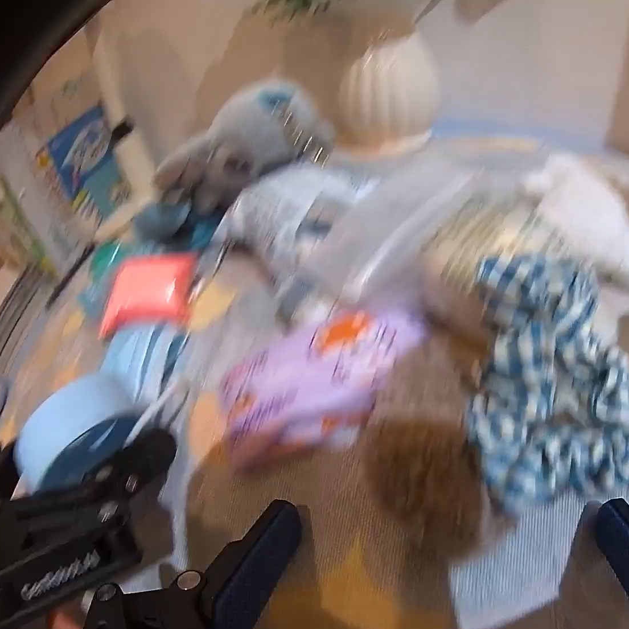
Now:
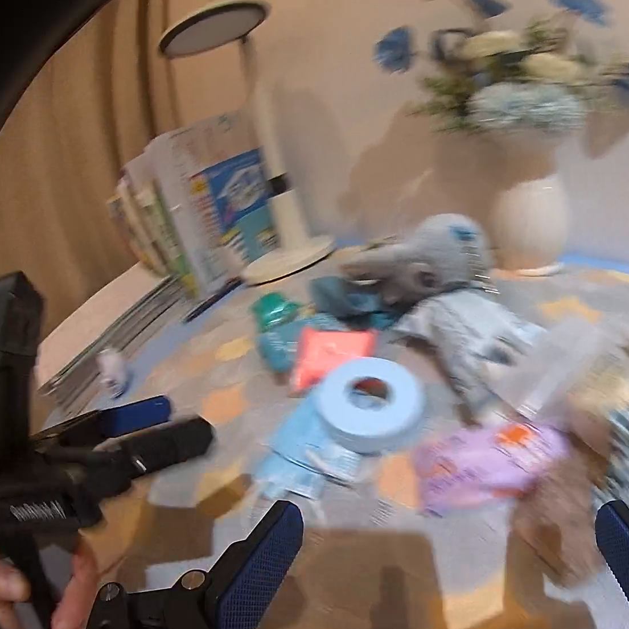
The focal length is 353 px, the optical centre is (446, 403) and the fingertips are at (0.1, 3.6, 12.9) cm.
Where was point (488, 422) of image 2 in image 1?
[308, 321]
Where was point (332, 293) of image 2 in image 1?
[150, 218]
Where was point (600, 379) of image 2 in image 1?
[468, 227]
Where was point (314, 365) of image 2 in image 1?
[117, 305]
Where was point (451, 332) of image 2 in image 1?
[264, 218]
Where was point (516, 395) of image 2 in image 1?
[341, 275]
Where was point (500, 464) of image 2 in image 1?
[321, 380]
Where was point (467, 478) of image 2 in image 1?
[272, 410]
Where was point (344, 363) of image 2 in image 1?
[151, 293]
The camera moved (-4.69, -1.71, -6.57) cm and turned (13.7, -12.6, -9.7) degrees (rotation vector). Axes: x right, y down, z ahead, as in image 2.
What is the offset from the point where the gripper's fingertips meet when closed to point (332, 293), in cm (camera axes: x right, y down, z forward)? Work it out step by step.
Same point in image 1: (150, 218)
Lens distortion: too large to triangulate
Depth by eye ≈ 29.2 cm
Right of the camera ≈ -10.2 cm
Down from the camera ≈ -9.8 cm
Offset = (right, down, depth) − fingertips = (-10.2, -9.8, 29.2) − (0.1, 3.6, 12.9) = (-10.3, -13.4, 16.3) cm
Between the fingers? no
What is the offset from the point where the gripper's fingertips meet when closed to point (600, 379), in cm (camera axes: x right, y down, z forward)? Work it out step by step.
Same point in image 1: (468, 227)
Lens distortion: too large to triangulate
Depth by eye ≈ 18.1 cm
Right of the camera ≈ 8.5 cm
Down from the camera ≈ -1.3 cm
Offset = (right, down, depth) − fingertips = (8.5, -1.3, 18.1) − (0.1, 3.6, 12.9) = (8.4, -4.9, 5.2) cm
Between the fingers? no
